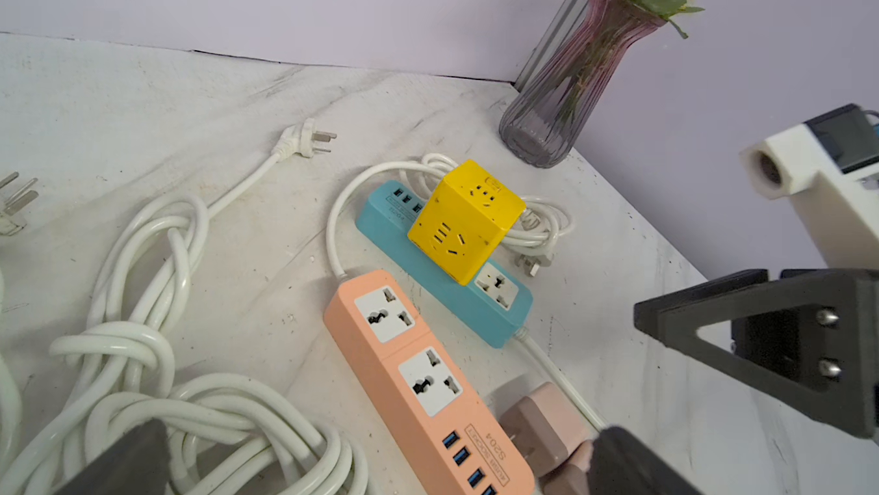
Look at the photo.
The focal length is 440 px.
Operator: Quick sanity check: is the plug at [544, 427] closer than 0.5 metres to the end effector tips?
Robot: yep
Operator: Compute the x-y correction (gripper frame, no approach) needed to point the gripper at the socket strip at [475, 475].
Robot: 5.1 centimetres to the right, then 15.3 centimetres down
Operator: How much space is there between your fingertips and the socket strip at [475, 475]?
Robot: 18.7 centimetres
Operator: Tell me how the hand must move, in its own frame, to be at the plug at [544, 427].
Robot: 10.6 centimetres to the right, then 16.7 centimetres down, then 13.4 centimetres forward
